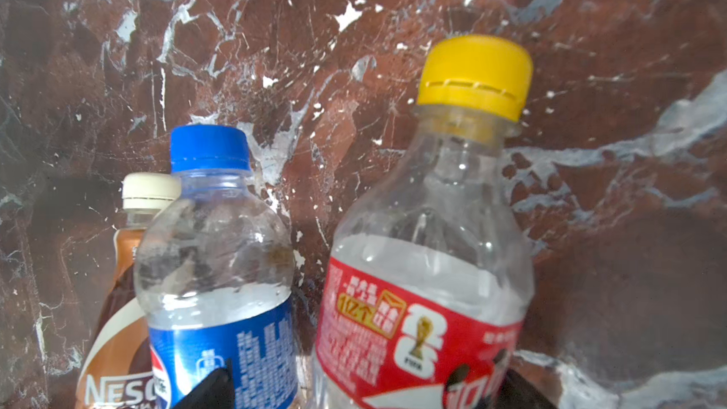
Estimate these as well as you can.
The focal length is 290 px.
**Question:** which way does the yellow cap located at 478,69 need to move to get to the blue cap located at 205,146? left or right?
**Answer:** left

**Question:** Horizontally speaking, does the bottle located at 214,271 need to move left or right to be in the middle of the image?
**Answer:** right

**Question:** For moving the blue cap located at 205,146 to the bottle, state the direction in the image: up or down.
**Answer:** down

